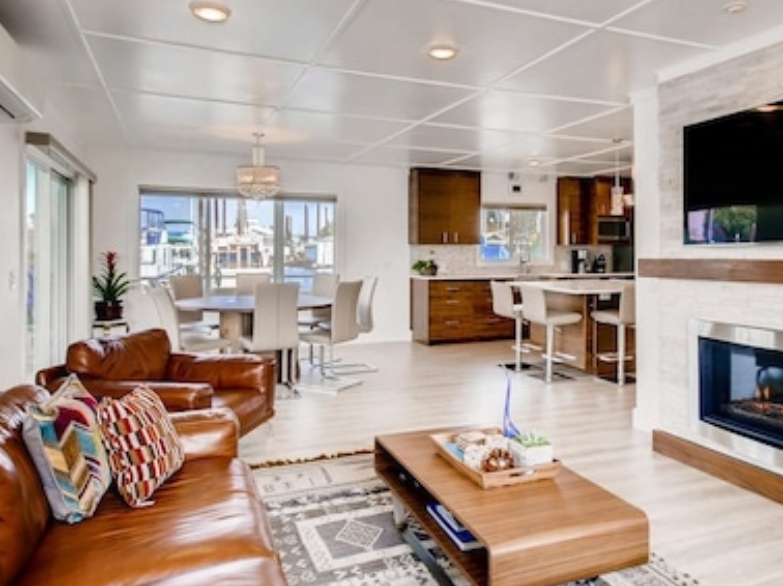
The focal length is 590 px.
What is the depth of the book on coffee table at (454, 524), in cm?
218.8
